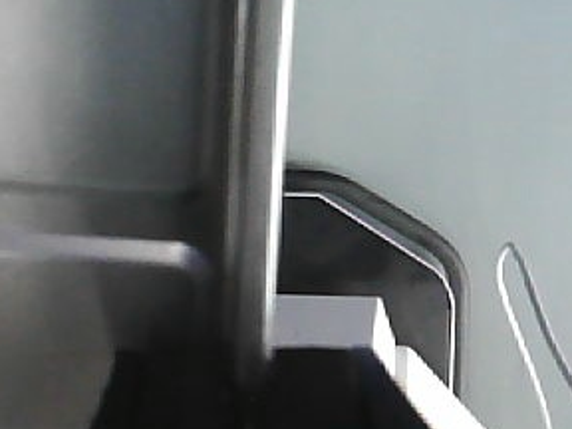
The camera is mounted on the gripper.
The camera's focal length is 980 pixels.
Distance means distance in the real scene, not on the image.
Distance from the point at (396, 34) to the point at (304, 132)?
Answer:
roughly 22.2 cm
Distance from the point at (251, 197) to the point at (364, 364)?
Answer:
roughly 2.3 cm
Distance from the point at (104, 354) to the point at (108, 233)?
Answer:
roughly 1.6 cm
